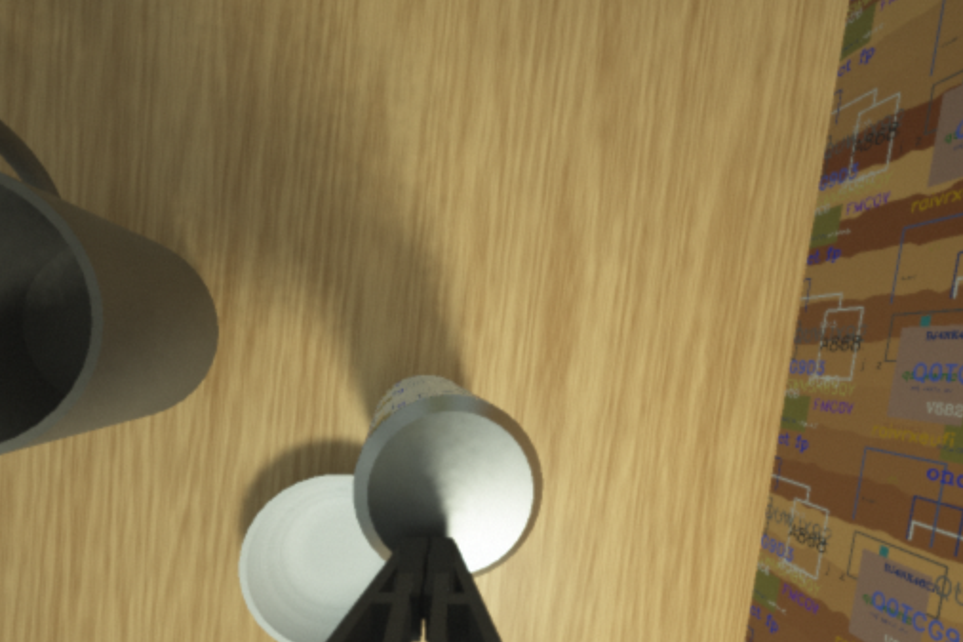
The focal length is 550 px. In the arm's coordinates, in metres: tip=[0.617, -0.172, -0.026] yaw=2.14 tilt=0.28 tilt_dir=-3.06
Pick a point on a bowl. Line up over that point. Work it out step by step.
Bowl: at (307, 562)
Going straight down, the gripper lands at: (428, 554)
Gap right in the image ≈ -0.053 m
Gap up in the image ≈ -0.051 m
Image right, in the arm's axes = (cos(yaw), sin(yaw)) = (cos(2.14), sin(2.14)) = (-0.539, 0.842)
Image up, in the arm's axes = (-sin(yaw), cos(yaw)) = (-0.842, -0.539)
Move = gap right × image right + gap up × image up = -0.053 × (-0.539, 0.842) + (-0.051) × (-0.842, -0.539) = (0.072, -0.017) m
Target = tip + move = (0.617, -0.172) + (0.072, -0.017) = (0.689, -0.189) m
Length of the move = √(0.072² + (-0.017)²) = 0.074 m
Already lined up (within 0.02 m)? 0.074 ≥ 0.02, so no
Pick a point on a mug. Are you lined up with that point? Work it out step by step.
Mug: at (8, 300)
Going straight down, the gripper lands at: (428, 554)
Gap right in the image ≈ -0.174 m
Gap up in the image ≈ 0.076 m
Image right, in the arm's axes = (cos(yaw), sin(yaw)) = (cos(2.14), sin(2.14)) = (-0.539, 0.842)
Image up, in the arm's axes = (-sin(yaw), cos(yaw)) = (-0.842, -0.539)
Move = gap right × image right + gap up × image up = -0.174 × (-0.539, 0.842) + 0.076 × (-0.842, -0.539) = (0.030, -0.187) m
Target = tip + move = (0.617, -0.172) + (0.030, -0.187) = (0.647, -0.359) m
Length of the move = √(0.030² + (-0.187)²) = 0.189 m
Lined up (within 0.02 m)? 0.189 ≥ 0.02, so no
